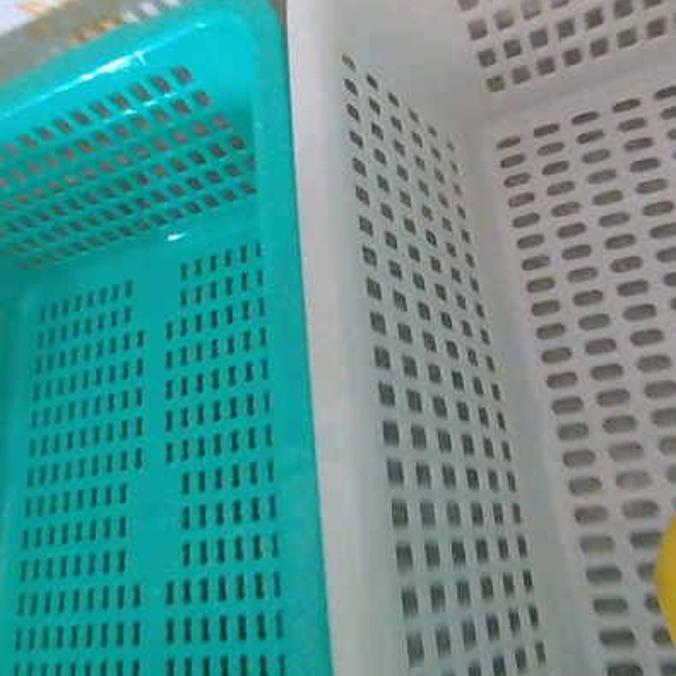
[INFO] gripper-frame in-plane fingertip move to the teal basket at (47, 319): Left: 15.5cm; down: 10.6cm
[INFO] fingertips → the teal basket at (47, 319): 32.3cm
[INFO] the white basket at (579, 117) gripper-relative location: Right: 10.5cm; up: 1.7cm; forward: 20.9cm
